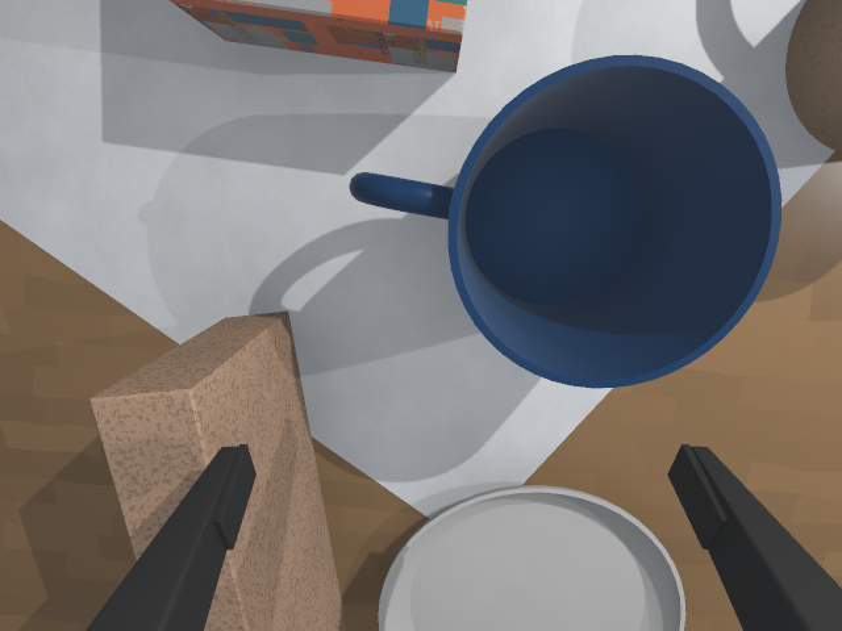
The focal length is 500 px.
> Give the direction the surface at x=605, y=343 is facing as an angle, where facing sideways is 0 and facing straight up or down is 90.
4 deg
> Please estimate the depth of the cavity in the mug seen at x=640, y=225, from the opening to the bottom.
0.076 m
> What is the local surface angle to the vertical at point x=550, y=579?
90 deg
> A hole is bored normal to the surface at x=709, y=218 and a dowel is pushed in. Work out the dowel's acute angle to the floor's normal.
86 deg
